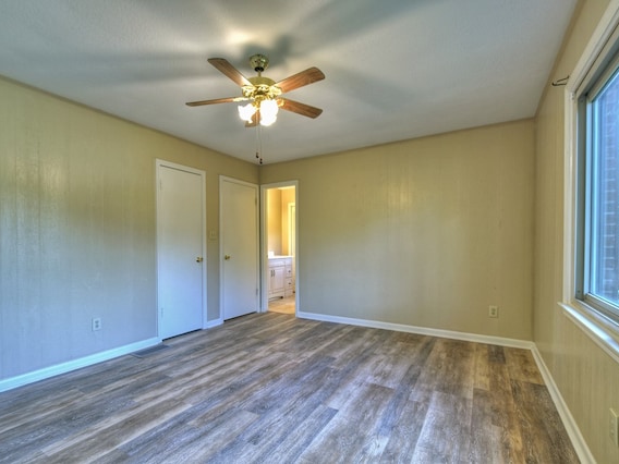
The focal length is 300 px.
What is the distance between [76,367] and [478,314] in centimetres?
422

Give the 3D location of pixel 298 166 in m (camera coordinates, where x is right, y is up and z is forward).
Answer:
(-0.19, 1.05, 4.85)

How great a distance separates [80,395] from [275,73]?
291 centimetres

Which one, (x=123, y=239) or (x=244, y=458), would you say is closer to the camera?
(x=244, y=458)

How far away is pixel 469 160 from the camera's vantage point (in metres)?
3.65

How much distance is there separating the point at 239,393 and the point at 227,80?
246 cm

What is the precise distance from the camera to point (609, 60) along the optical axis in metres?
1.56

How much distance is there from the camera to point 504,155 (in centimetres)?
348

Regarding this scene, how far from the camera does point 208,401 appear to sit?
87.3 inches

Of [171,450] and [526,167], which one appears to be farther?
[526,167]

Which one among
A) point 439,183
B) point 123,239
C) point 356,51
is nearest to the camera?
point 356,51

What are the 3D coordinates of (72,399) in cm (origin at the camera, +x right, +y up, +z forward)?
(-179, -126, 222)

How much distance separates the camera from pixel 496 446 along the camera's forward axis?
1.78m

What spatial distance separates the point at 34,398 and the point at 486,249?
4.46 meters

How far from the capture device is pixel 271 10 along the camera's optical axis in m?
1.72

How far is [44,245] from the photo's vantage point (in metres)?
2.56

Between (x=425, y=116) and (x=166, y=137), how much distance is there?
297 centimetres

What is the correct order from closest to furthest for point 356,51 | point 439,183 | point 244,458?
point 244,458 < point 356,51 < point 439,183

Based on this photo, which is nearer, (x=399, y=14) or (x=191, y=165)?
(x=399, y=14)

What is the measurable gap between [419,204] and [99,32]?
139 inches

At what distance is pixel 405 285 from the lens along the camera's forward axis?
4.00m

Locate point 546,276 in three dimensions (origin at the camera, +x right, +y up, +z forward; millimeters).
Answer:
(1993, -371, 2671)

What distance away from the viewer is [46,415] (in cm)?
201
